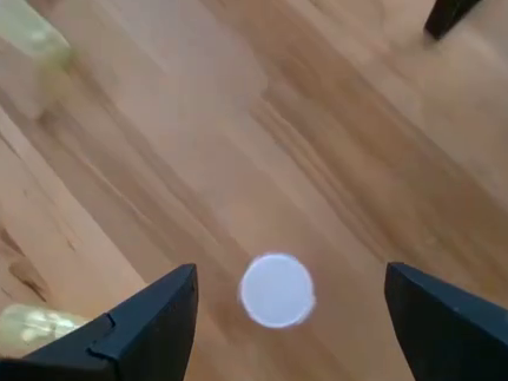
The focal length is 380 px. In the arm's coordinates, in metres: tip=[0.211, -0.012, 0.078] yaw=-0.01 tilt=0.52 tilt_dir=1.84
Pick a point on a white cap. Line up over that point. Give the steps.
White cap: pixel (278, 299)
Spot straight below the gripper: (309, 272)
Gap right in the picture ≈ -0.016 m
Gap up in the picture ≈ -0.014 m
Picture right, in the arm's axes = (cos(yaw), sin(yaw)) = (cos(-0.01), sin(-0.01)) = (1.000, -0.010)
Picture up, in the arm's axes = (-sin(yaw), cos(yaw)) = (0.010, 1.000)
Move = gap right × picture right + gap up × picture up = -0.016 × (1.000, -0.010) + (-0.014) × (0.010, 1.000) = (-0.016, -0.014) m
New position = tip + move = (0.211, -0.012) + (-0.016, -0.014) = (0.195, -0.026) m
Length of the move = √((-0.016)² + (-0.014)²) = 0.021 m
Lined up to begin with (within 0.02 m)? 0.021 ≥ 0.02, so no
